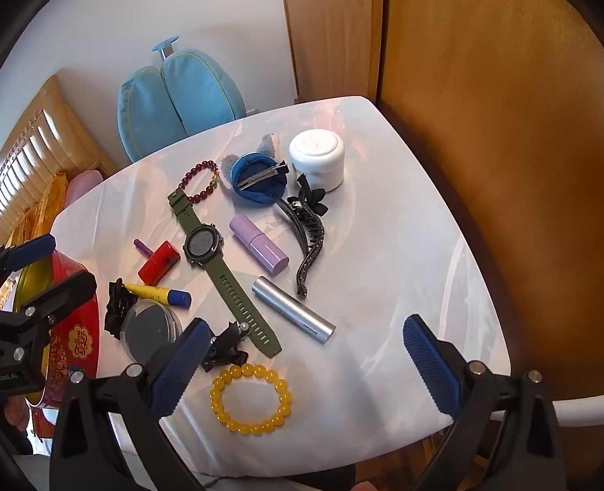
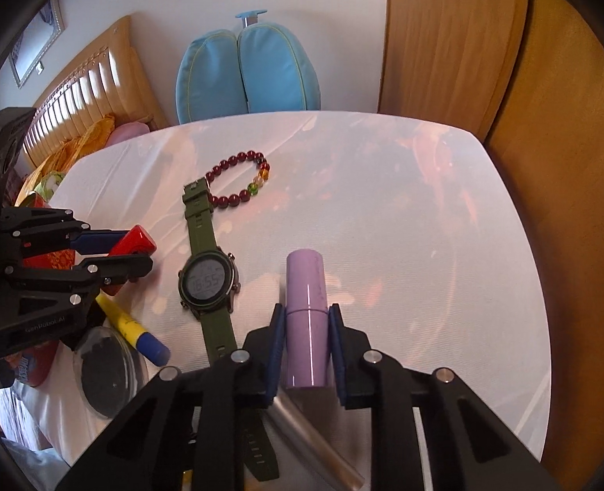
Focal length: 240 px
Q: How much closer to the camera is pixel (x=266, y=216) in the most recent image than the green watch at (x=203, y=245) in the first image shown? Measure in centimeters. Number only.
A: 6
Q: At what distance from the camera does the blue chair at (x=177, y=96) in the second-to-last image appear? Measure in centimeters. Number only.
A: 59
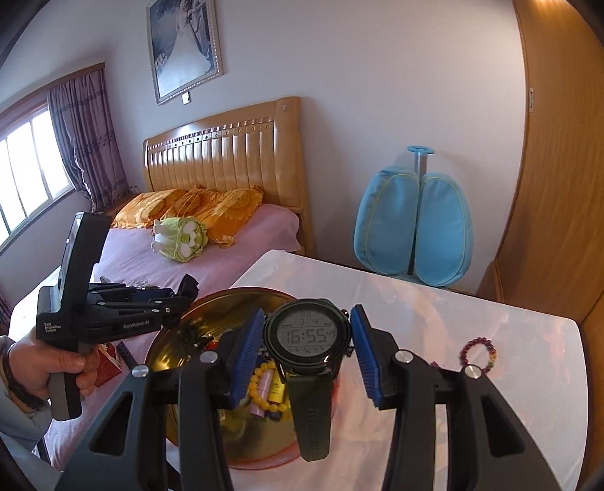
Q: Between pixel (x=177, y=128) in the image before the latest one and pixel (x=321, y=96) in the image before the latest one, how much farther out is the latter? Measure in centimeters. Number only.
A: 62
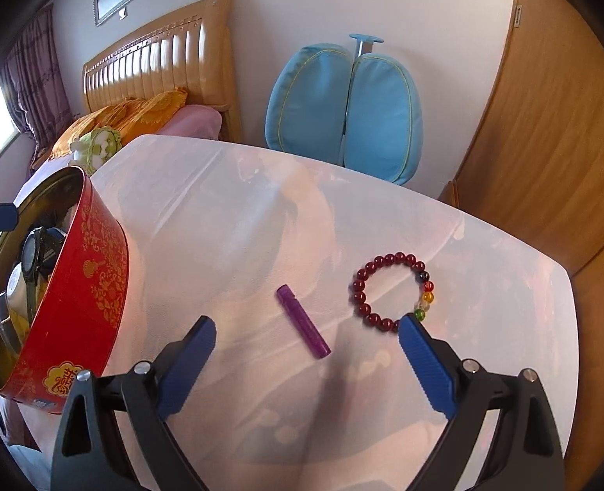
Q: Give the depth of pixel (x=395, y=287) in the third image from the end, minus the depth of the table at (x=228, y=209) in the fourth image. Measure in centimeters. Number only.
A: -7
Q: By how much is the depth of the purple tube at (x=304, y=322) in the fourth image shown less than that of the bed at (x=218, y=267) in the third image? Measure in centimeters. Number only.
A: 76
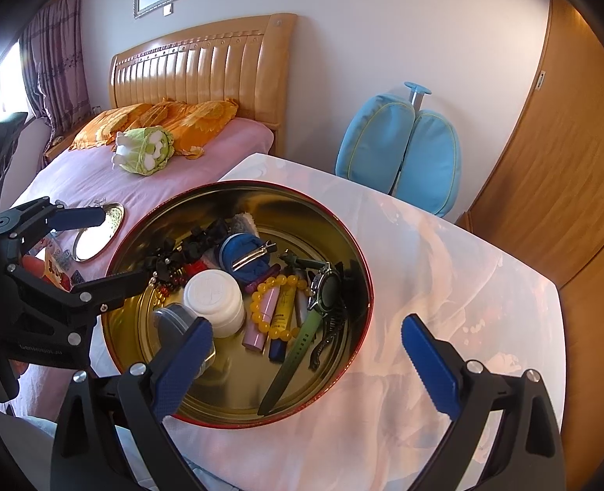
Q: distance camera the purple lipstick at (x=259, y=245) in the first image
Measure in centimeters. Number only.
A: 23
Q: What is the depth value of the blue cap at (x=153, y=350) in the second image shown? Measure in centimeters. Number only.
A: 13
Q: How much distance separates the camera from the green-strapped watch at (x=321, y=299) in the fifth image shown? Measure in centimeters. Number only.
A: 22
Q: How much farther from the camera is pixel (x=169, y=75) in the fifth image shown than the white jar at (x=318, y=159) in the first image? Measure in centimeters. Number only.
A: 83
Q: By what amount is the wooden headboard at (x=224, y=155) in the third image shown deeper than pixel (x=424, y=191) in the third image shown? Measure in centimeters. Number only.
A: 66
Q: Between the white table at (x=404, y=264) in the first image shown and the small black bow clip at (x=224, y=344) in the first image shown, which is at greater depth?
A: white table
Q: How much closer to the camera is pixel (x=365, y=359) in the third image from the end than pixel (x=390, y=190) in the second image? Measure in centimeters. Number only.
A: 11
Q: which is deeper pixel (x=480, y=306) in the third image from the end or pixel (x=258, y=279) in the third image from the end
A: pixel (x=258, y=279) in the third image from the end
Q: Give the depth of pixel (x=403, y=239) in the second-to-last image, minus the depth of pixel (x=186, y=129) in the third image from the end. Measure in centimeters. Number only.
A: -126
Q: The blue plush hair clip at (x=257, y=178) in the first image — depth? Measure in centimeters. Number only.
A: 25
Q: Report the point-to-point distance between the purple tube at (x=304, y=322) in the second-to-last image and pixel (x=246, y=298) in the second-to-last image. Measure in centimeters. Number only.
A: 5
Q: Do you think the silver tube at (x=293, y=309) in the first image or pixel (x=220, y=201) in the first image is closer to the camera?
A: silver tube at (x=293, y=309) in the first image
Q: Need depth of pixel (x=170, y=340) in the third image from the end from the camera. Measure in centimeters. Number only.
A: 32
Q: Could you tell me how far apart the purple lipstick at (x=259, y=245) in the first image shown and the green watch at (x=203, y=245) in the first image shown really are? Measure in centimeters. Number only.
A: 7
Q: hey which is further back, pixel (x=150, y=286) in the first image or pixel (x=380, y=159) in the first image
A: pixel (x=380, y=159) in the first image
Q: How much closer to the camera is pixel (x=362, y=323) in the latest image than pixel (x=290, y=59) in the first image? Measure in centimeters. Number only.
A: 66
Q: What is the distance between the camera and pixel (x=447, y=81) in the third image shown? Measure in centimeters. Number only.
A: 67
